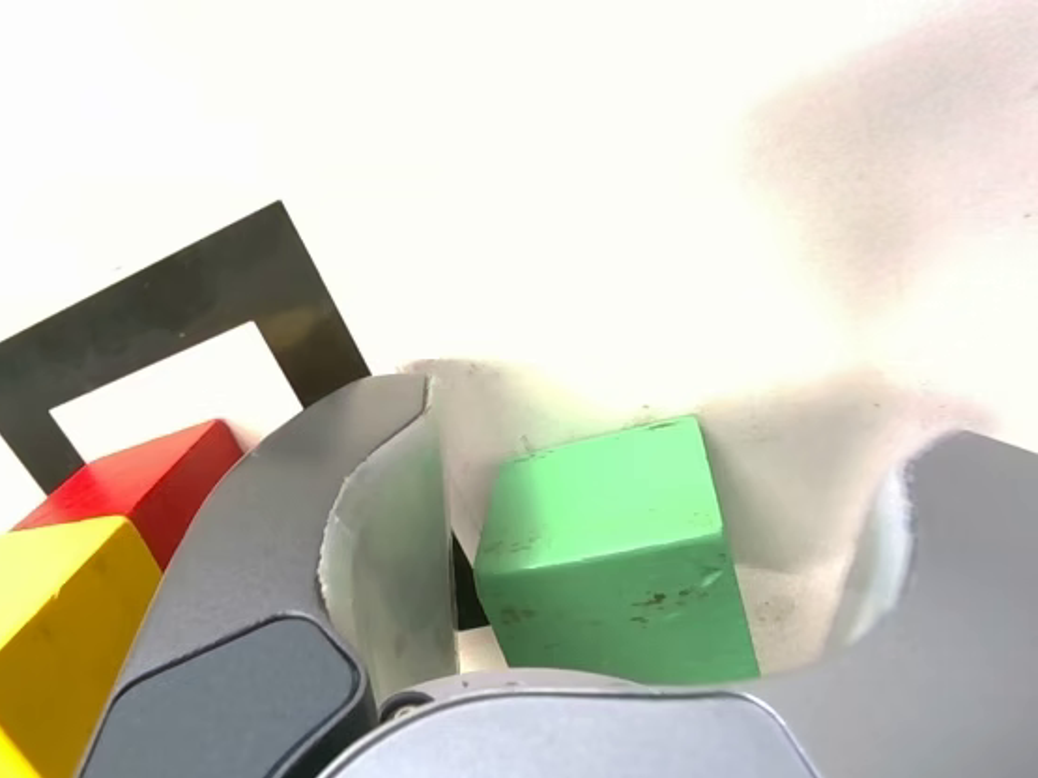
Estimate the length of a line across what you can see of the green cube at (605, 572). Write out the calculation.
Real span ≈ 3.9 cm
Edge pixels: (483, 602), (726, 543)
Span in pixels = √((726 - 483)² + (602 - 543)²) = 250 px
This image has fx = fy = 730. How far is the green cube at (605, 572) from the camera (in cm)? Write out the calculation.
Distance = focal length · real span / span in pixels = 730 · 3.9 / 250 = 11.4 cm
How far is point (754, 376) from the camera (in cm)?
13.3
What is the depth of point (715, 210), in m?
0.121
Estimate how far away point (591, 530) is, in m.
0.119
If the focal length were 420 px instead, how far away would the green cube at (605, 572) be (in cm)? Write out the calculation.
Distance = focal length · real span / span in pixels = 420 · 3.9 / 250 = 6.6 cm
